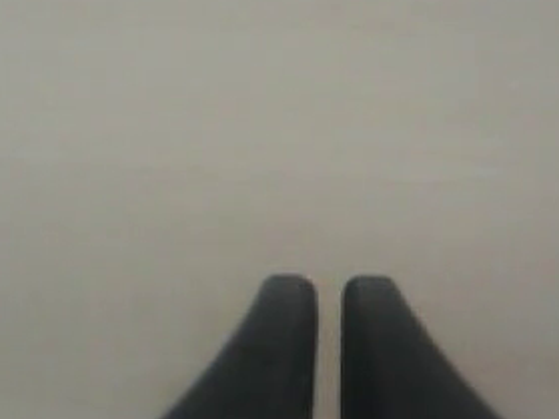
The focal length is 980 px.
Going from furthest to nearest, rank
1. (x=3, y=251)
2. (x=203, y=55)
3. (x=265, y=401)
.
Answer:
(x=203, y=55)
(x=3, y=251)
(x=265, y=401)

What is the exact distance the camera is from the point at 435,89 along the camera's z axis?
21.30 inches

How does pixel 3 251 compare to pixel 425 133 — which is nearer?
pixel 3 251

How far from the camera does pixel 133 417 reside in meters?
0.370

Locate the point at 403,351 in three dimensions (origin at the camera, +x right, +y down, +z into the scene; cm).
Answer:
(1.2, 1.4, 9.7)

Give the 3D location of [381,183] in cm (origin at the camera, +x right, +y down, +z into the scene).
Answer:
(4.9, -1.2, 47.4)

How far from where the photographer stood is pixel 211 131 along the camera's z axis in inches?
20.58

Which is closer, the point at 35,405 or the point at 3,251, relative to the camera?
the point at 35,405

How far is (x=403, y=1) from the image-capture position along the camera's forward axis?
2.087 ft

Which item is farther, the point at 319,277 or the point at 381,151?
the point at 381,151

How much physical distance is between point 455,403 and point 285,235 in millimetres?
360

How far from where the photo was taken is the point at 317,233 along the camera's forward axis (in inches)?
17.58

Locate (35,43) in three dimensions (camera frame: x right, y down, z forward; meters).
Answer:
(-0.152, -0.104, 0.619)

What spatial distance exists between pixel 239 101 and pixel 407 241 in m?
0.154

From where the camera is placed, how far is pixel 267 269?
429 mm

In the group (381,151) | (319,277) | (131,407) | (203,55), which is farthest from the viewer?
(203,55)

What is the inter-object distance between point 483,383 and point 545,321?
4.2cm

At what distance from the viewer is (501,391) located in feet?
1.194

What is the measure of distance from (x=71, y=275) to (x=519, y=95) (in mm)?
257

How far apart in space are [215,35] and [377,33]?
10.2 cm

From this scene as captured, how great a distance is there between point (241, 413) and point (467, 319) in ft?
1.054

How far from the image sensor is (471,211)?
450 millimetres

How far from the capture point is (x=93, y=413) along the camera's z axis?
37.3 centimetres
